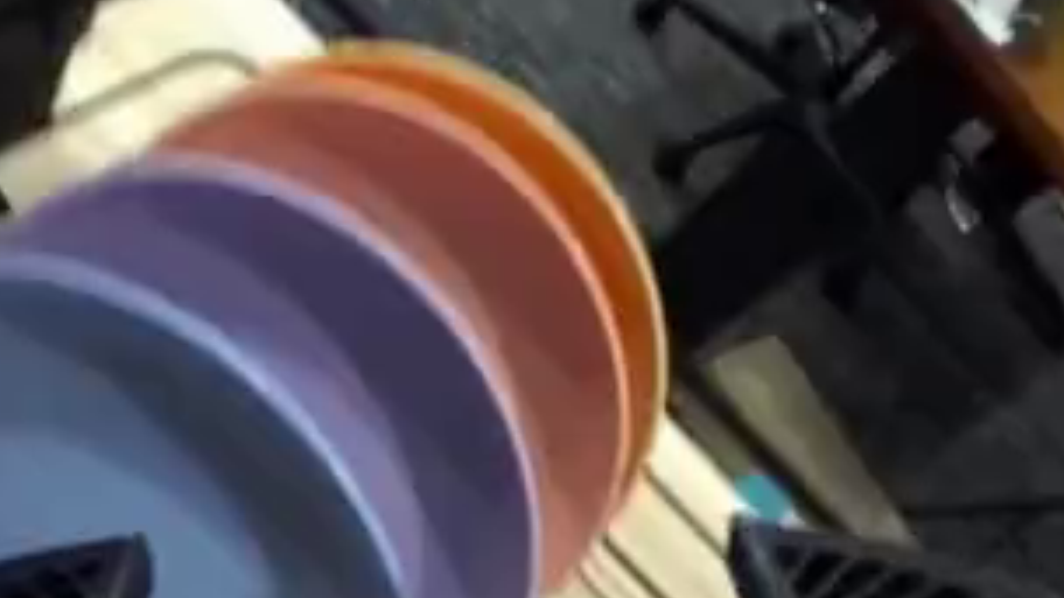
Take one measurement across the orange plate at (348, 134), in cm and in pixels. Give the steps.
Actual size ~ 14.4 cm
Edges: (272, 77), (618, 476)
Apparent size = sqrt((618 - 272)**2 + (476 - 77)**2) = 528 px
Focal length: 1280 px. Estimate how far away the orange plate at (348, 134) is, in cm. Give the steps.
Depth = focal length * actual size / apparent size = 1280 * 14.4 / 528 = 34.9 cm
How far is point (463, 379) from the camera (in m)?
0.307
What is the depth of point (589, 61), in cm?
234.1
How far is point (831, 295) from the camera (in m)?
2.402
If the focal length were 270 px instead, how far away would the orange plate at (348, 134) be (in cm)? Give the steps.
Depth = focal length * actual size / apparent size = 270 * 14.4 / 528 = 7.4 cm
